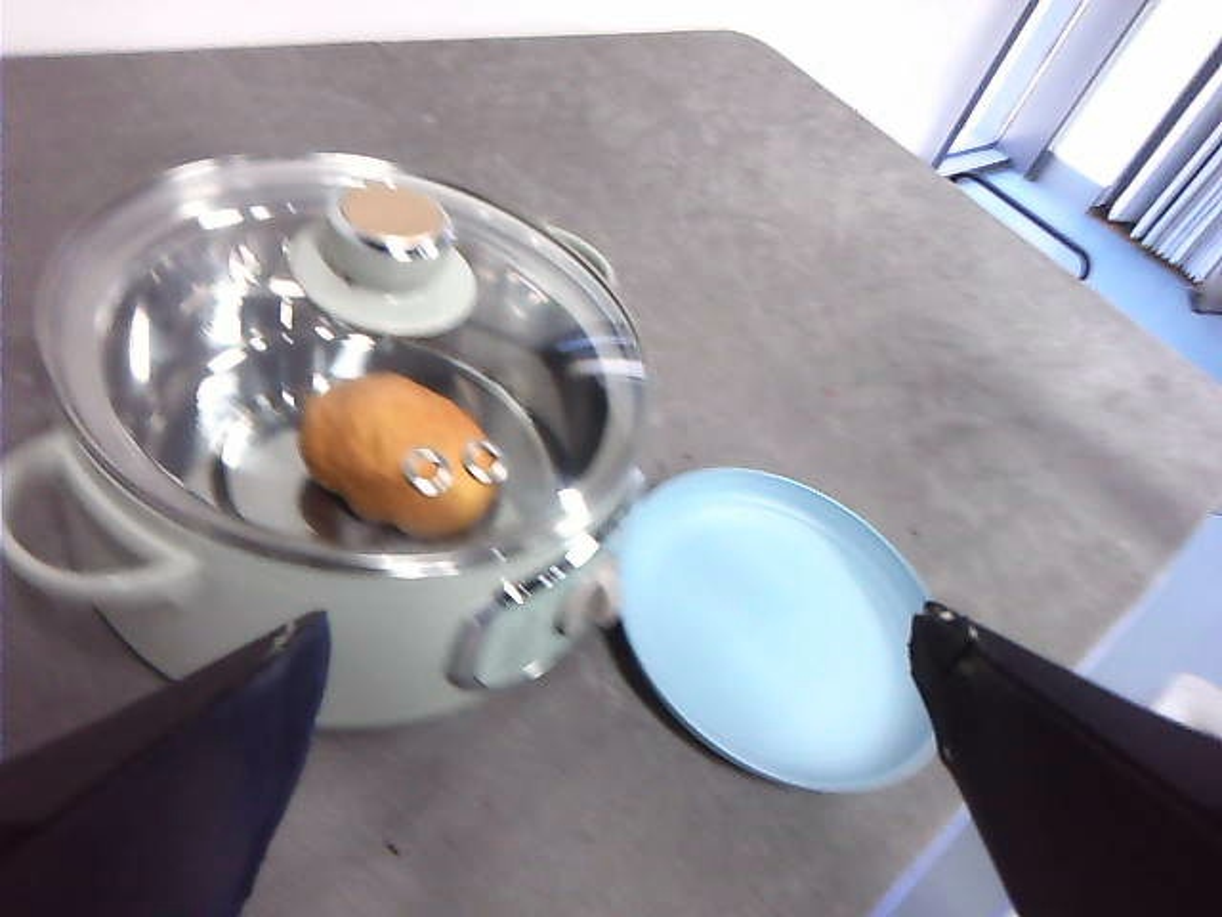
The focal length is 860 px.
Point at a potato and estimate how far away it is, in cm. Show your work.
Position in the image: (396, 453)
Edges: (303, 407), (494, 503)
Size in the image = √((494 − 303)² + (503 − 407)²) = 214 px
True size ≈ 9.5 cm
Depth = focal length × true size ÷ size in the image = 860 × 9.5 ÷ 214 = 38.2 cm
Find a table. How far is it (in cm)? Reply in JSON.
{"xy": [802, 287], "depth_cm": 75.8}
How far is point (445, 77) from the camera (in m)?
0.813
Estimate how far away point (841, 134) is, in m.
1.010
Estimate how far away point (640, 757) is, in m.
0.424
